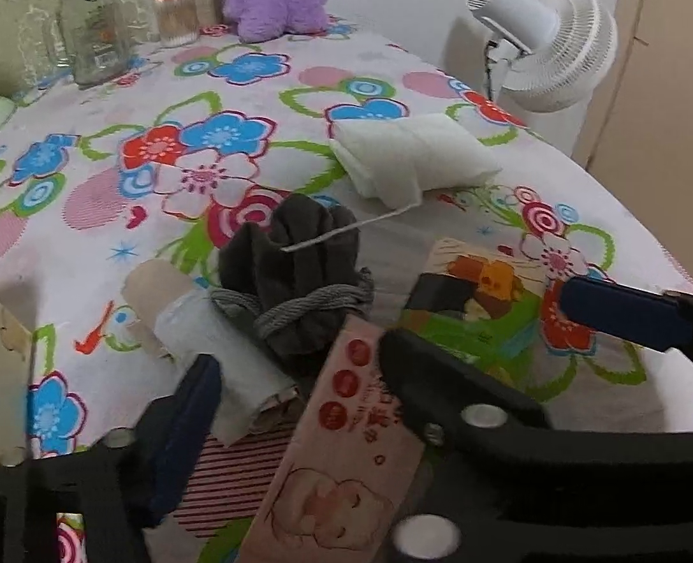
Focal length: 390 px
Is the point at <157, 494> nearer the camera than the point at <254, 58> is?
yes

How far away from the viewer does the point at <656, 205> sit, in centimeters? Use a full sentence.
Seen from the camera, the point at <656, 205> lies at a depth of 87.9cm.

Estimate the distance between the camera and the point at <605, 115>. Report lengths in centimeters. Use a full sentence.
From the viewpoint of this photo, the point at <605, 115> is 93.2cm away.

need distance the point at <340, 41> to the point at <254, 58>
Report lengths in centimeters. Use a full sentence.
distance from the point at <340, 41> to the point at <254, 58> is roughly 11.1cm

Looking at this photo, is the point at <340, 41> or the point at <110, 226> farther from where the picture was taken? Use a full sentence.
In this photo, of the point at <340, 41> and the point at <110, 226>, the more distant one is the point at <340, 41>.

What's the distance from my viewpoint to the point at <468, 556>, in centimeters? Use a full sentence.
Along the camera's viewing axis, the point at <468, 556> is 4.0cm out.

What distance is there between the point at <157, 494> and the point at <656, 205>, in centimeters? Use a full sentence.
In the real scene, the point at <157, 494> and the point at <656, 205> are separated by 128.7cm, point to point.

